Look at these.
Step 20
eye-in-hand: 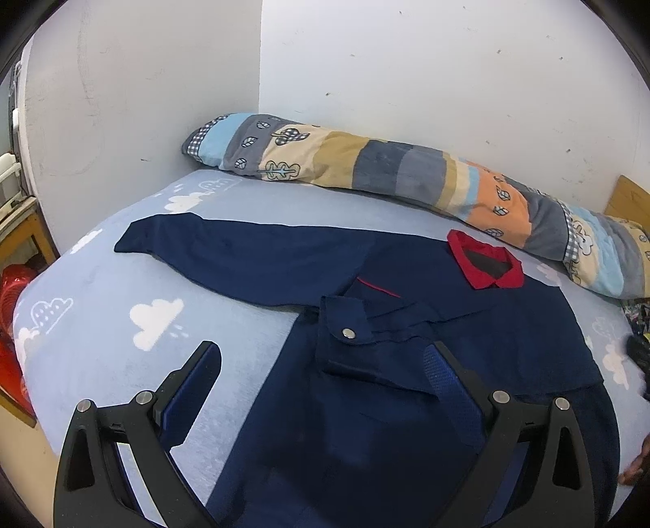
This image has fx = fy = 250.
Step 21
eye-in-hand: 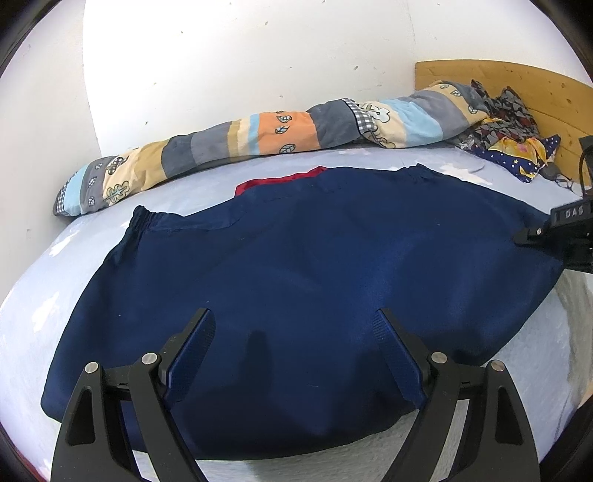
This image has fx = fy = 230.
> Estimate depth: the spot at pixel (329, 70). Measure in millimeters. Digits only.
900
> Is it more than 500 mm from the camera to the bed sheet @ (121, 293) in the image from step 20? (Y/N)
N
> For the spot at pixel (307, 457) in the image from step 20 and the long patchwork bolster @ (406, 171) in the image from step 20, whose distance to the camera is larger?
long patchwork bolster @ (406, 171) in the image from step 20
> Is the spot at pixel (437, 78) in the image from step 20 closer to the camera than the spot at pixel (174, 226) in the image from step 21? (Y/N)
N
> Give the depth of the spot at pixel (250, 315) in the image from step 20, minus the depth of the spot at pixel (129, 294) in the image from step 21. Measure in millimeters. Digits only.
112
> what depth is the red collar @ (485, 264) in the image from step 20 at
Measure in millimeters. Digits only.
402
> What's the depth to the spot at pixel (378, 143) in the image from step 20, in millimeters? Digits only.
588
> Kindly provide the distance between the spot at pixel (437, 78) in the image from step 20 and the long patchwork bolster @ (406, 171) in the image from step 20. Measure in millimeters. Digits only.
618
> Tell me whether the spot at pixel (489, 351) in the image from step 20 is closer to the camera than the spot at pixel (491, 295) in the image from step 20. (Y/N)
Y
